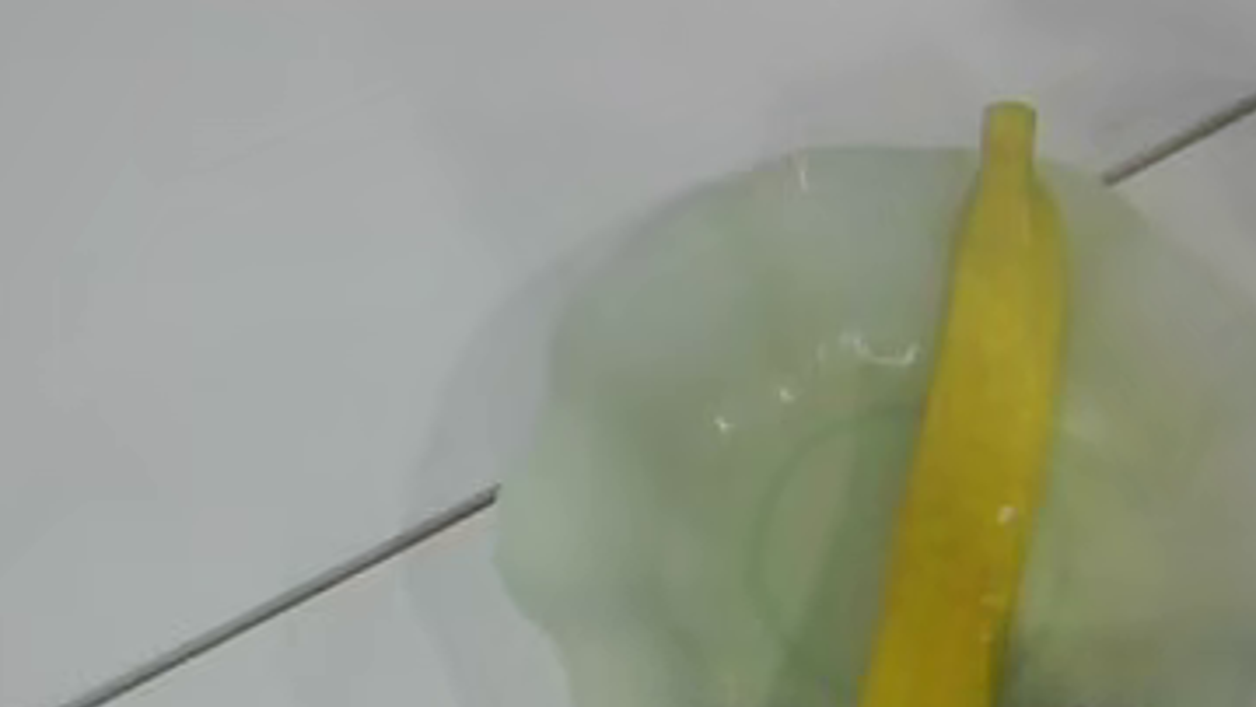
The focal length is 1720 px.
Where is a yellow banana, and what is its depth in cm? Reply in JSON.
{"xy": [991, 397], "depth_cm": 48.4}
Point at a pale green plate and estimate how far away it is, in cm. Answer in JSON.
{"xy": [697, 512], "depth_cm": 50.6}
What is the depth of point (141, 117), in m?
0.574
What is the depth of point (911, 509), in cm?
48.1
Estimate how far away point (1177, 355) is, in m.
0.496
